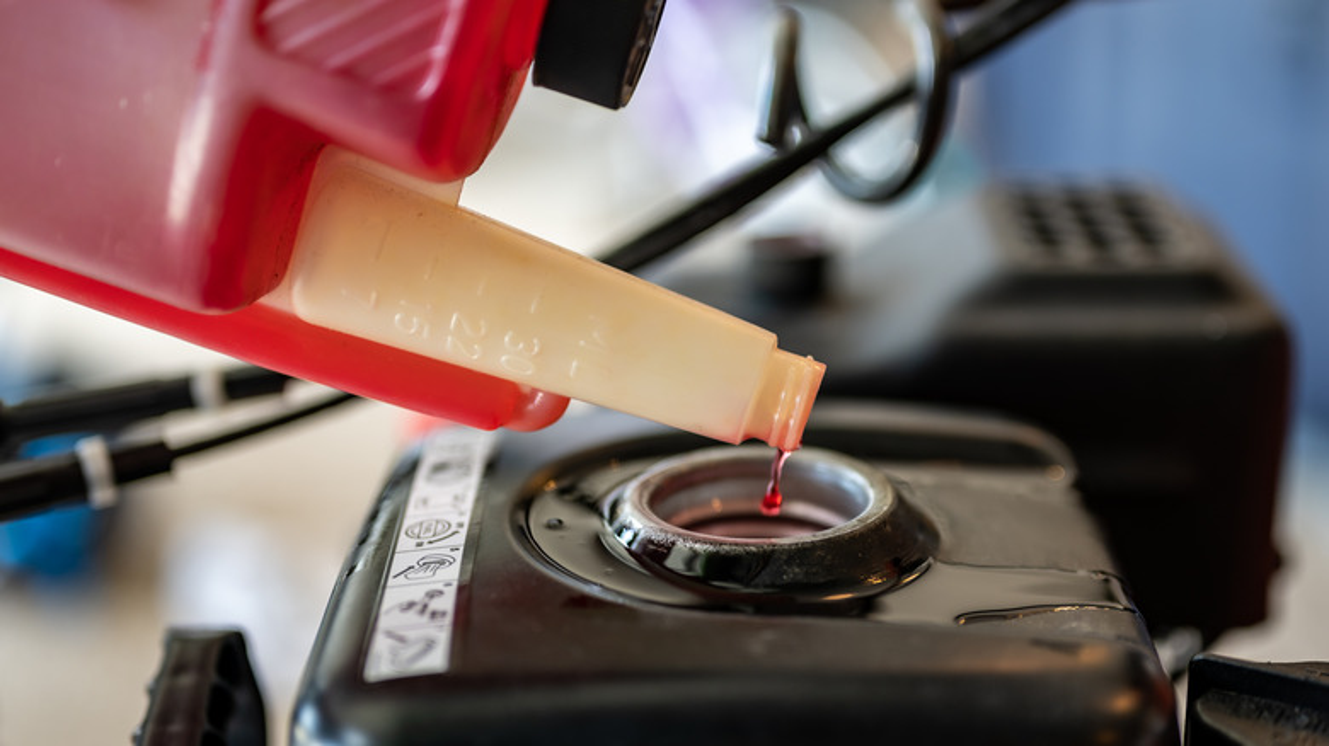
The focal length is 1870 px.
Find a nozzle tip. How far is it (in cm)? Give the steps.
Location: (784, 399)
Edge pixels: (769, 443), (799, 358)
Size in pixels = sqrt((799 - 769)**2 + (443 - 358)**2) = 90 px
Real size ~ 1.8 cm
Distance from the camera = focal length * real size / size in pixels = 1870 * 1.8 / 90 = 37.4 cm
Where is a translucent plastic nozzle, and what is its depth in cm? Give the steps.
Location: (532, 309)
Edge pixels: (302, 227), (808, 411)
Size in pixels = sqrt((808 - 302)**2 + (411 - 227)**2) = 538 px
Real size ~ 10.4 cm
Distance from the camera = focal length * real size / size in pixels = 1870 * 10.4 / 538 = 36.1 cm
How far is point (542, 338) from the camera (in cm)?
36.3
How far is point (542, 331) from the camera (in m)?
0.363
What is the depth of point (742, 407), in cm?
37.2
